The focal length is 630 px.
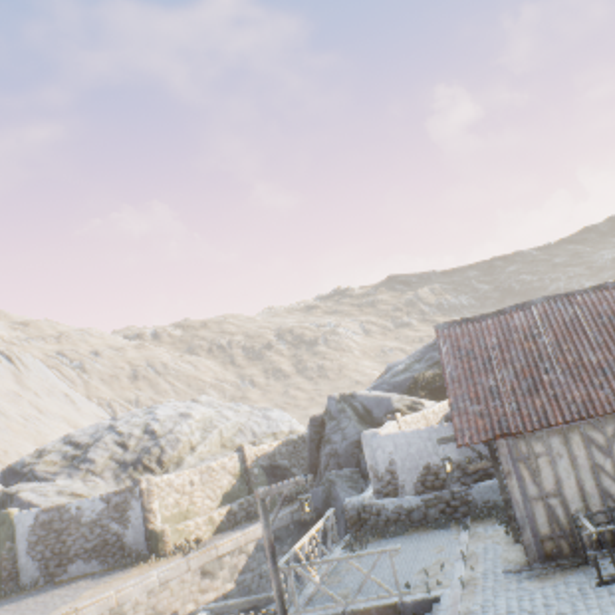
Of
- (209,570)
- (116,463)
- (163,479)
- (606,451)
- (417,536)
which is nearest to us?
(606,451)

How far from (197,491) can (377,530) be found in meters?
11.7

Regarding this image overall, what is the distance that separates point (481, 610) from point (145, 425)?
30.3 metres

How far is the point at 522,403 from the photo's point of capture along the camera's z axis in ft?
52.7

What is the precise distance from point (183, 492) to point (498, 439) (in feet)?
62.8

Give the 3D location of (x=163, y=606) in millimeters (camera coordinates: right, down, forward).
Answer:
(-5069, 10534, 25466)

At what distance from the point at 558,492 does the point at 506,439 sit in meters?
1.61

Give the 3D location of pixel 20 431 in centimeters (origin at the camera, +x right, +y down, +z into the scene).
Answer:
(-2965, 1214, 7155)

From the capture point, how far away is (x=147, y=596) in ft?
82.3

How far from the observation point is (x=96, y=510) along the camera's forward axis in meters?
29.7

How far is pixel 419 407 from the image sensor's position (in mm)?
33305

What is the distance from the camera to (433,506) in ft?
72.3

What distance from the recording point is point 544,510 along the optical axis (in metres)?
15.4

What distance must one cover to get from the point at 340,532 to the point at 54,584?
11971 mm

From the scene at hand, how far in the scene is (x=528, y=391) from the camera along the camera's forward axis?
53.3ft

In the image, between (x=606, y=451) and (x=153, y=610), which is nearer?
(x=606, y=451)

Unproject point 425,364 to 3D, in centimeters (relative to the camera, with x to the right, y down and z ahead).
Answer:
(724, 307, 3855)

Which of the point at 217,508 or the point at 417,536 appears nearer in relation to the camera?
the point at 417,536

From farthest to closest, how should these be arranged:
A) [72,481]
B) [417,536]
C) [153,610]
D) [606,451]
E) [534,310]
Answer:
[72,481]
[153,610]
[417,536]
[534,310]
[606,451]

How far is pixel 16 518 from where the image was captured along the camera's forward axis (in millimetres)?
30073

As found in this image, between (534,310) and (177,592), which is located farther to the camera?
(177,592)

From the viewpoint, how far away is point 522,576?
49.2ft

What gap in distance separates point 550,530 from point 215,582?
16.0 metres
